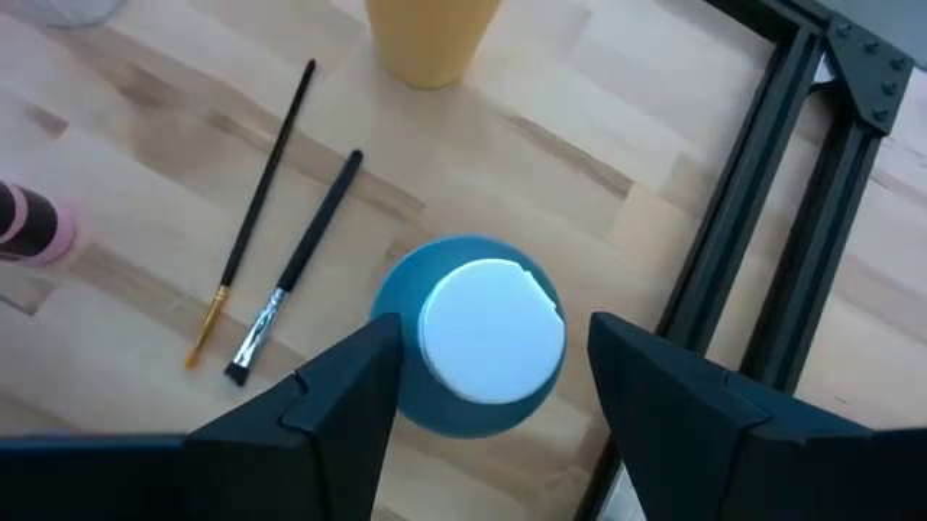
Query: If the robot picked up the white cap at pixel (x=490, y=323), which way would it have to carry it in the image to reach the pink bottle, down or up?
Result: Up
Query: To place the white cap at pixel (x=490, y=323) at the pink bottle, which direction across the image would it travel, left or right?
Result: Left
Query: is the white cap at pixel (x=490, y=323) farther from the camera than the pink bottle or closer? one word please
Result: Closer
